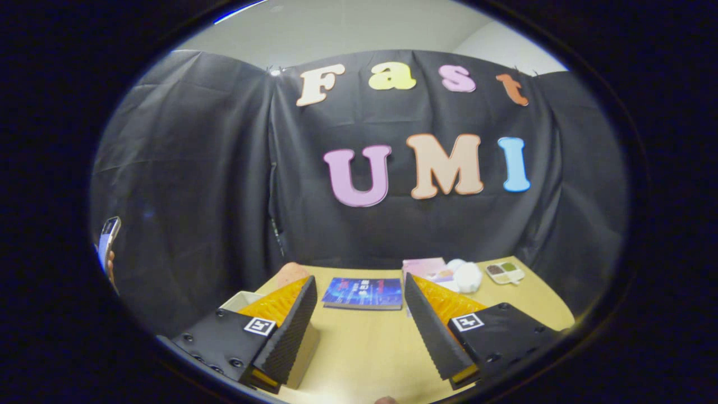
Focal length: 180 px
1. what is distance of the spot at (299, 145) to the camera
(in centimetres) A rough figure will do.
86
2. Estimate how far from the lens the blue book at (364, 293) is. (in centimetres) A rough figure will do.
55
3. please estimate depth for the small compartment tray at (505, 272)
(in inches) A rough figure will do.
21
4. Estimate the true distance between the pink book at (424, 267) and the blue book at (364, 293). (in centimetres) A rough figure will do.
23
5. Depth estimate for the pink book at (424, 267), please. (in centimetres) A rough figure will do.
59
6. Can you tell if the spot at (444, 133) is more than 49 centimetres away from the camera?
Yes
